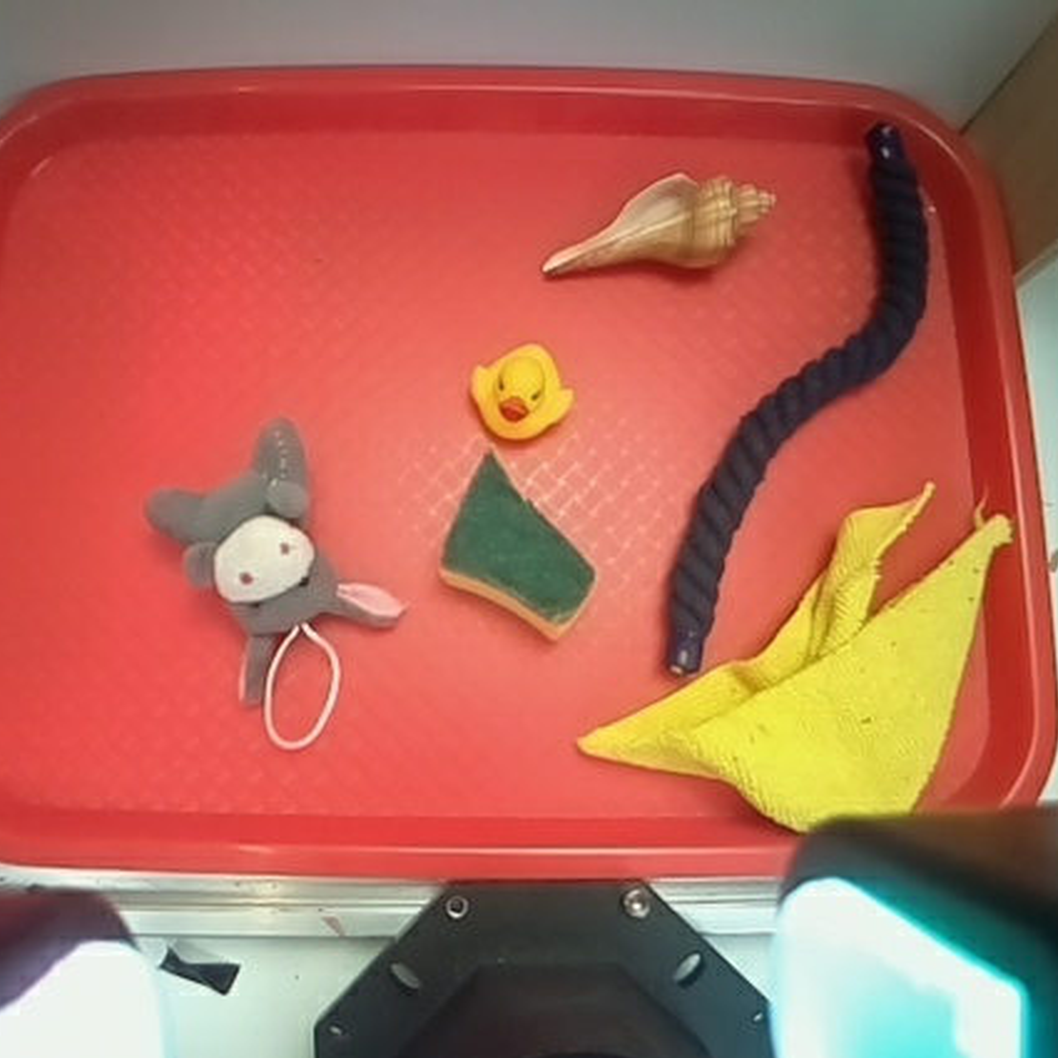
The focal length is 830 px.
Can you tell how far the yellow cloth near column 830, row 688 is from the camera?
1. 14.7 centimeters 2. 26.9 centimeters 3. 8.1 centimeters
2
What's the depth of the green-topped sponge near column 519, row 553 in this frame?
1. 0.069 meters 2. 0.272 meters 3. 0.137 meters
2
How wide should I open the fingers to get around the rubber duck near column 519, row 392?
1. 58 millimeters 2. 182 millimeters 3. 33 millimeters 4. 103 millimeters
3
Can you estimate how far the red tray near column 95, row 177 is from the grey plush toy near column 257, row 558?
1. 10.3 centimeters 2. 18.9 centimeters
2
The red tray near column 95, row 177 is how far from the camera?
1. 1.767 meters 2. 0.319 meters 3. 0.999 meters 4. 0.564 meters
2
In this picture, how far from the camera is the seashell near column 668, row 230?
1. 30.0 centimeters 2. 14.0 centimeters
1
